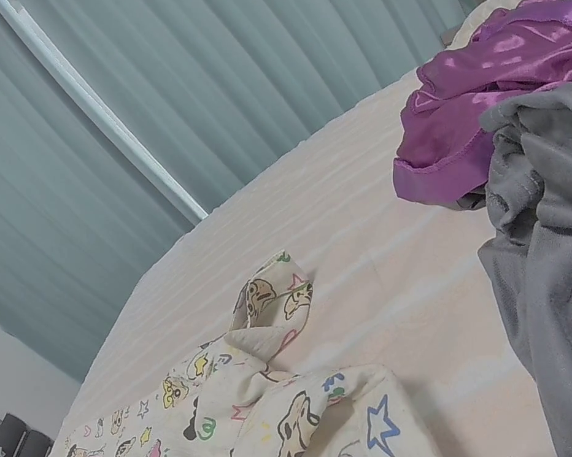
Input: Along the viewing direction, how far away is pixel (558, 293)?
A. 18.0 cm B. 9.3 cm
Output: B. 9.3 cm
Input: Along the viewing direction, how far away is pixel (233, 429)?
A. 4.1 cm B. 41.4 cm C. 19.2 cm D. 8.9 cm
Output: C. 19.2 cm
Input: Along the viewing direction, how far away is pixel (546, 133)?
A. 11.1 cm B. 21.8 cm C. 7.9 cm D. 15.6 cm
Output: A. 11.1 cm
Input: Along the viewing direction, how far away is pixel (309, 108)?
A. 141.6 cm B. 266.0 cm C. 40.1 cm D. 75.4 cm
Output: A. 141.6 cm
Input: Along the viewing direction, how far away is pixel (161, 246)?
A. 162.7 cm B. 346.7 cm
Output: A. 162.7 cm
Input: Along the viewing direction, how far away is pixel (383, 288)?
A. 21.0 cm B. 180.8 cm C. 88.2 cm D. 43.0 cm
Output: A. 21.0 cm
